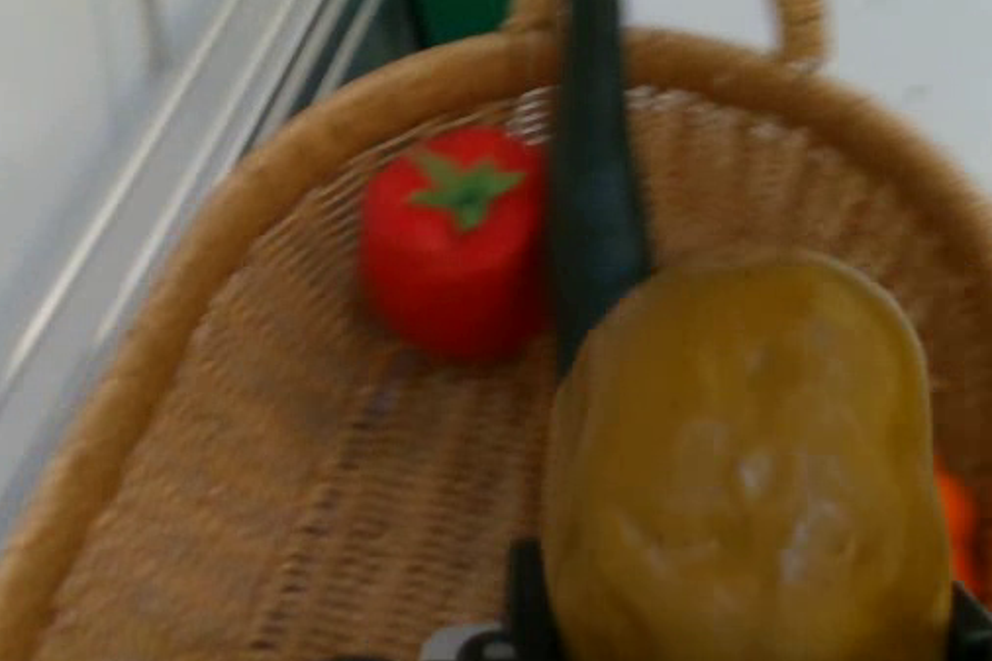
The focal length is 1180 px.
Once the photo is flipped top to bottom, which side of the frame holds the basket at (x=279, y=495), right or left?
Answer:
left
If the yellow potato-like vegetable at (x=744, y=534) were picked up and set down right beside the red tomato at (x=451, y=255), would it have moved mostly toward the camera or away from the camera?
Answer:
away from the camera
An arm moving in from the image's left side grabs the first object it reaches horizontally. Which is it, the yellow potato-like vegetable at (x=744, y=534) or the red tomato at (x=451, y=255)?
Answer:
the red tomato
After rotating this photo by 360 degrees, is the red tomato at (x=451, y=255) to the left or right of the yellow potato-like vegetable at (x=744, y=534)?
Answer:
left
